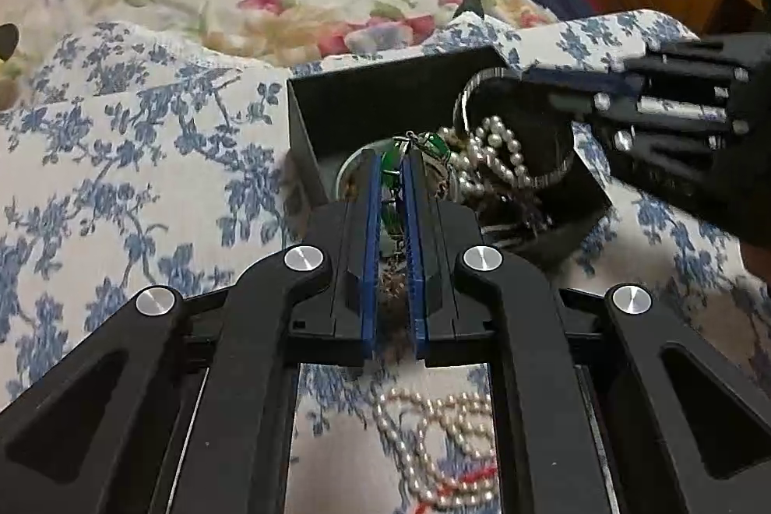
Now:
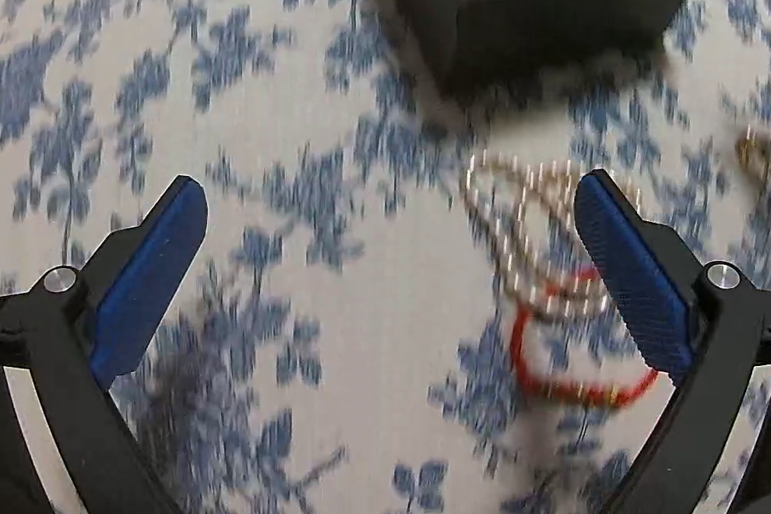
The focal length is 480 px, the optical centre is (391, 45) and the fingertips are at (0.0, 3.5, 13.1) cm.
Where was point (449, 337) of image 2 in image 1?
out of view
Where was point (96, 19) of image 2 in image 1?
[56, 234]
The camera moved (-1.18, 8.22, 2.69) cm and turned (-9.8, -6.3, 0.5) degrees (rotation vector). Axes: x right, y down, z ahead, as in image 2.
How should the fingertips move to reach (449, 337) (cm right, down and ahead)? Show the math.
In image 1: out of view, so can't triangulate
Depth by eye ≈ 13.0 cm
Right of the camera ≈ 1.8 cm
Down from the camera ≈ 9.2 cm
Offset = (right, down, depth) − fingertips = (1.8, 9.2, 13.0) − (0.0, 3.5, 13.1) = (1.8, 5.7, -0.1) cm
Would the fingertips close on that exact spot? no
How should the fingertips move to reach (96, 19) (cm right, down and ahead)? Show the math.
In image 1: (56, 234)
Lens distortion: too large to triangulate
Depth by eye ≈ 21.1 cm
Right of the camera ≈ -15.0 cm
Down from the camera ≈ -1.3 cm
Offset = (right, down, depth) − fingertips = (-15.0, -1.3, 21.1) − (0.0, 3.5, 13.1) = (-15.0, -4.8, 8.0) cm
Would the fingertips close on that exact spot? no
